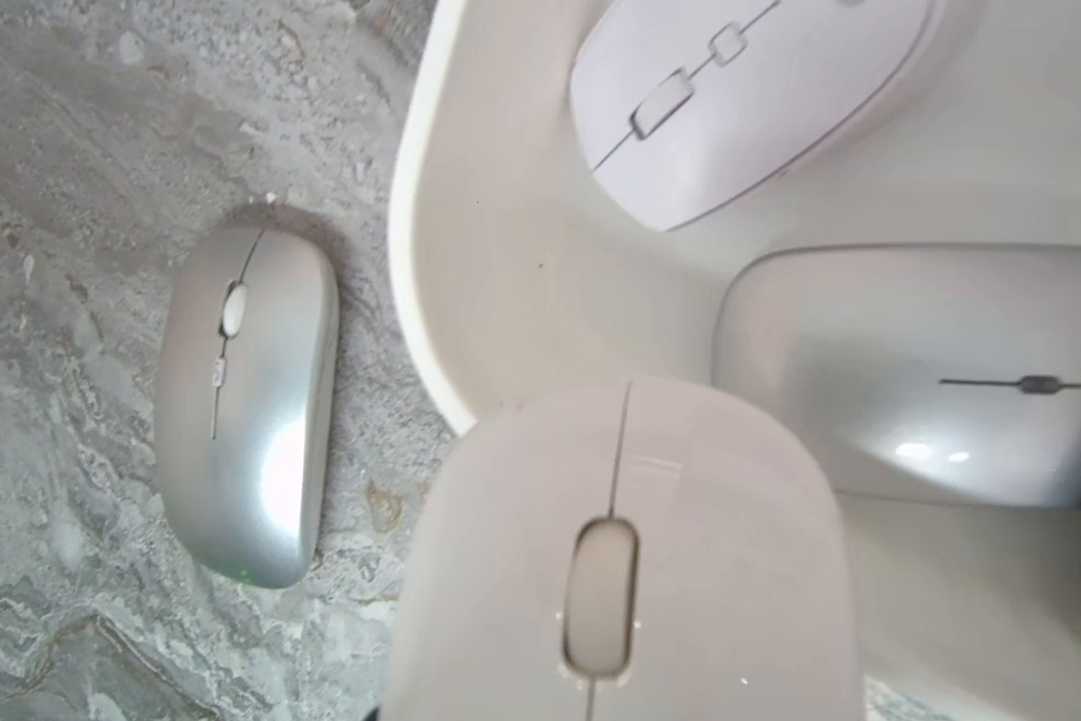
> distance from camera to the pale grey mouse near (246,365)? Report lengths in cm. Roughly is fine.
19 centimetres
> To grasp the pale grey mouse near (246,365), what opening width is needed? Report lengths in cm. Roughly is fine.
6 centimetres
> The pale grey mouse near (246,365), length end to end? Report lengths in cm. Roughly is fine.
11 centimetres
